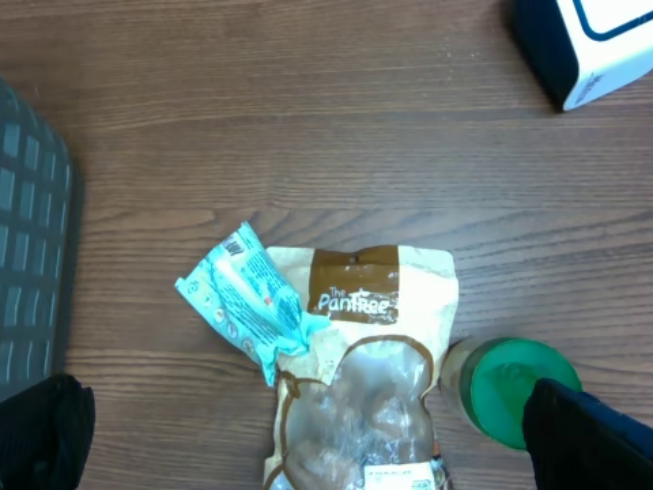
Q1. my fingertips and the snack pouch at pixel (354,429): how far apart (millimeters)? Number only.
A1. 242

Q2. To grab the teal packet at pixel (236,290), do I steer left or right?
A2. left

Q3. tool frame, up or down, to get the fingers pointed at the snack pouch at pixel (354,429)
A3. down

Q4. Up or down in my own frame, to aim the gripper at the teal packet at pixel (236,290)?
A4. down

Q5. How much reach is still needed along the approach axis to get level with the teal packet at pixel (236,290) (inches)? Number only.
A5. 8.5

